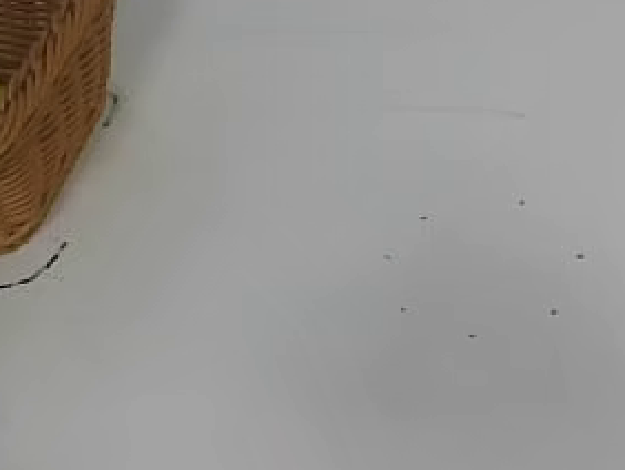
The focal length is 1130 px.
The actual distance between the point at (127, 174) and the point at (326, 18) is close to 16.7 centimeters.
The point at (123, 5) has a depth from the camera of 67.6 centimeters.
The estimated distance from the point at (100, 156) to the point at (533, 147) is 21.2 centimeters.
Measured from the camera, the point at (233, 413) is 44.2 centimeters away.
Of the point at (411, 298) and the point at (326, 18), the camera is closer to the point at (411, 298).
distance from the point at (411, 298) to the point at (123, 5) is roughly 29.3 centimeters
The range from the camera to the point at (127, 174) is 55.7 centimeters.
